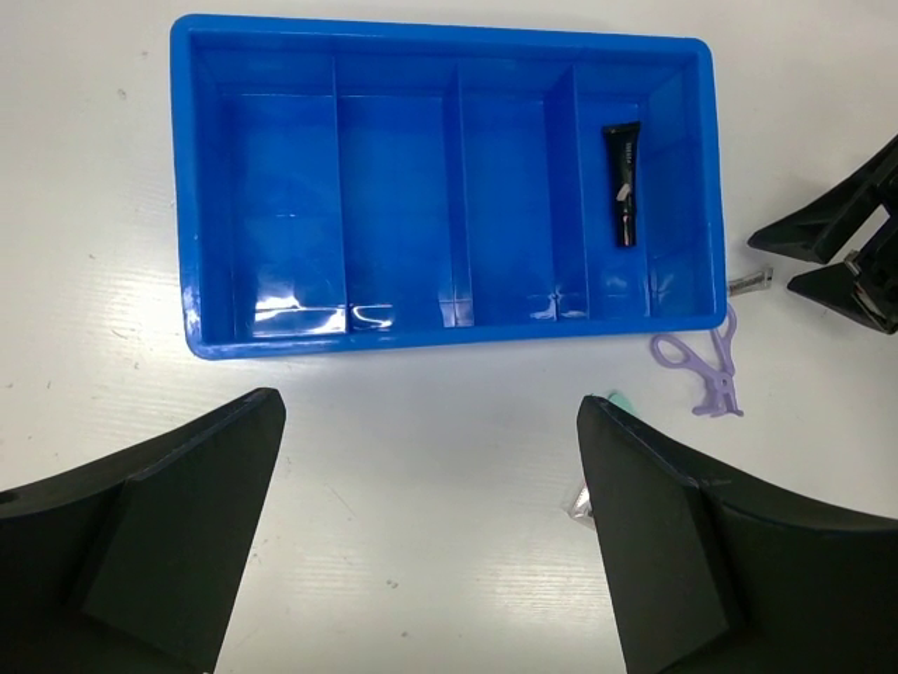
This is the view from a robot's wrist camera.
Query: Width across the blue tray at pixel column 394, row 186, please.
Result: Looks like 19.5 centimeters.
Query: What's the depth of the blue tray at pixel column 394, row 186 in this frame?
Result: About 41.5 centimeters.
